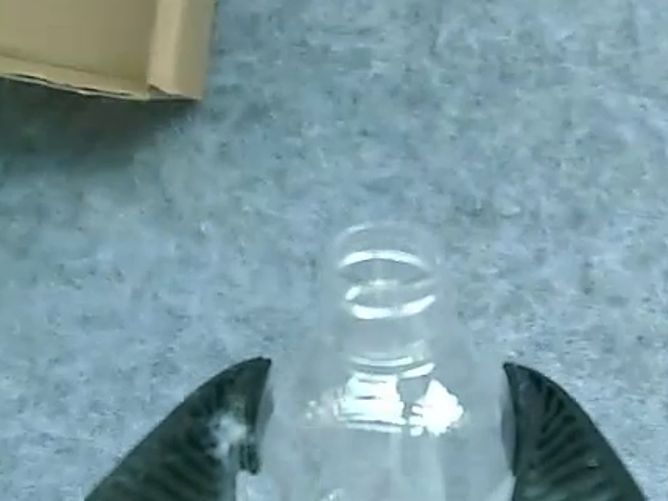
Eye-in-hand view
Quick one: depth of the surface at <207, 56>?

Around 8.0 inches

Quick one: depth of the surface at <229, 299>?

Around 8.5 inches

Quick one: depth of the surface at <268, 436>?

Around 4.5 inches

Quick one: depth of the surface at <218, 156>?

Around 8.2 inches

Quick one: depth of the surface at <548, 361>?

Around 8.4 inches

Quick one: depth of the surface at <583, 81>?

Around 7.9 inches

